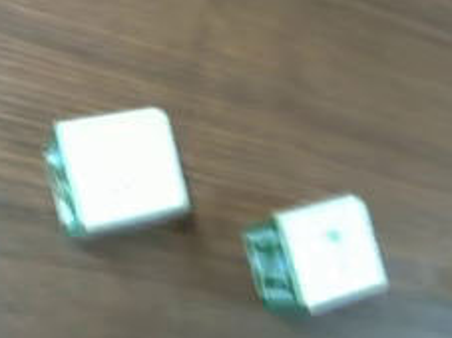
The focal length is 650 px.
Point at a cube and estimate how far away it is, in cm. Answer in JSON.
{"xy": [118, 183], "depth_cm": 17.5}
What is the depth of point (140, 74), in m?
0.212
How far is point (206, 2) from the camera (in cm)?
22.5
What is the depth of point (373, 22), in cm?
25.1
